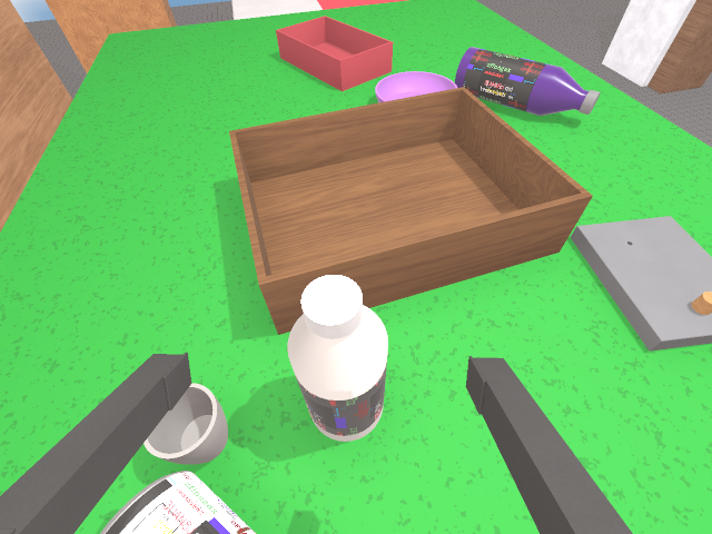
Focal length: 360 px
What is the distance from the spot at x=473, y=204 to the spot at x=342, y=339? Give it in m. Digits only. 0.300
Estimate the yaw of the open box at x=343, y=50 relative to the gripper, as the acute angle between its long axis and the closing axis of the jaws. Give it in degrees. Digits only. 50
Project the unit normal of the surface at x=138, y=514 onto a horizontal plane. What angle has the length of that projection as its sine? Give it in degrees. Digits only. 13
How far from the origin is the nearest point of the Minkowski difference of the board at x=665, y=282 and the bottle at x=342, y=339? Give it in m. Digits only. 0.228
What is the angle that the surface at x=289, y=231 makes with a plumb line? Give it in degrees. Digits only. 90
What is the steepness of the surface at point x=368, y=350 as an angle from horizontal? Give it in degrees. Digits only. 60
